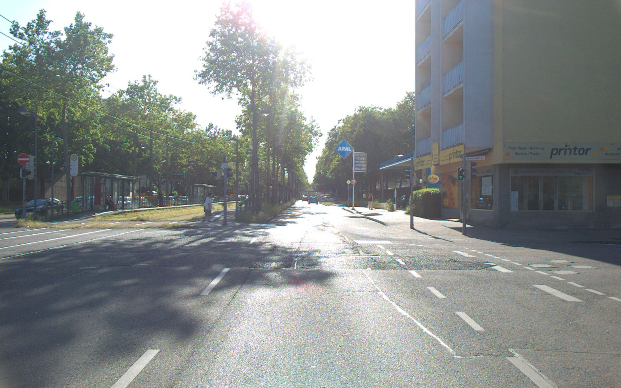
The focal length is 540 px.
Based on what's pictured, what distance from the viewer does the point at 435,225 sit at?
27414 mm

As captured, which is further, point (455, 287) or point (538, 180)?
point (538, 180)

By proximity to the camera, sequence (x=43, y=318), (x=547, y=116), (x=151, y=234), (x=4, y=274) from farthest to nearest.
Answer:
1. (x=547, y=116)
2. (x=151, y=234)
3. (x=4, y=274)
4. (x=43, y=318)

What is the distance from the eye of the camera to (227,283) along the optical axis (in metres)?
8.94

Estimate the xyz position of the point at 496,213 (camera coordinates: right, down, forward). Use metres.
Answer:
(9.26, 0.93, 26.87)

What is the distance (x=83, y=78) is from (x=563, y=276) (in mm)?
33160

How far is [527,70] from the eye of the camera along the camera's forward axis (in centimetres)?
2564

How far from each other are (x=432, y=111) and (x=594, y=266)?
21831mm

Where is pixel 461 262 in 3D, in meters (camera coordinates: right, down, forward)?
(3.37, 1.46, 12.02)

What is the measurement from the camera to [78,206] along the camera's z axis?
3463 cm

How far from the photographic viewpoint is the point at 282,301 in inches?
297

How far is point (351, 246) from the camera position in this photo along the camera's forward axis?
1594 centimetres

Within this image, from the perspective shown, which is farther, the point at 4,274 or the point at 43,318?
the point at 4,274

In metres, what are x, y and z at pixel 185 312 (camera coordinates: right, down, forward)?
(-1.57, 1.42, 6.82)

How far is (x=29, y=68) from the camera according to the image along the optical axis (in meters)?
32.4

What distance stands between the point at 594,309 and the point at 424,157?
1058 inches

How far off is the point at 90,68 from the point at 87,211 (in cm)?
930

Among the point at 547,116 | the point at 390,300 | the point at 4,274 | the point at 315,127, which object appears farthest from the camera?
the point at 315,127

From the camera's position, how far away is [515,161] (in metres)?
26.6

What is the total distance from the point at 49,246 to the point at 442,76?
74.7ft

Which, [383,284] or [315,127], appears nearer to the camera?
[383,284]

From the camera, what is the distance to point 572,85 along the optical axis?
84.4 ft

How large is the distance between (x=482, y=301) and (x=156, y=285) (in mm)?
5011
